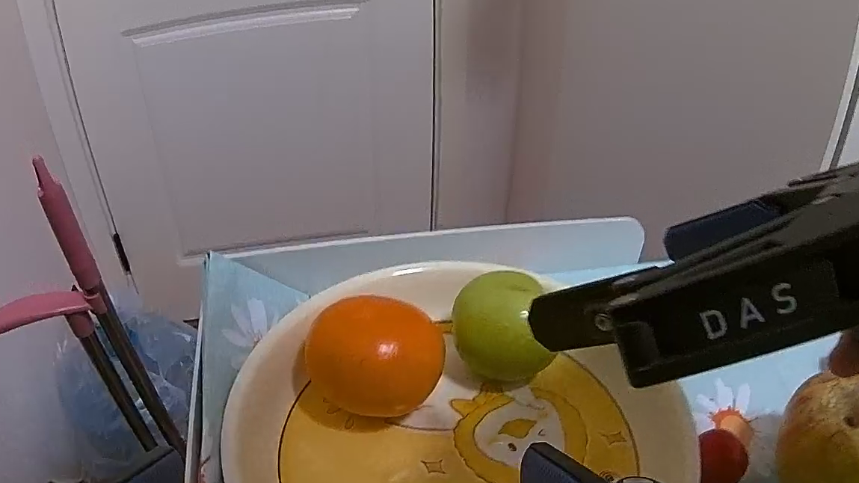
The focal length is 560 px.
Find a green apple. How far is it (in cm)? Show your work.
Pixel: (498, 325)
Edges: (495, 271), (509, 384)
Apparent span = √((509 - 495)² + (384 - 271)²) = 114 px
Actual span ≈ 5.3 cm
Distance = focal length · actual span / apparent span = 560 · 5.3 / 114 = 26.0 cm
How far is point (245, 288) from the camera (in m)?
0.283
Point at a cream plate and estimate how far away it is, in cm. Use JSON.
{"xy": [255, 481], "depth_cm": 21.0}
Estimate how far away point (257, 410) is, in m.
0.236
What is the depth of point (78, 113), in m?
1.020
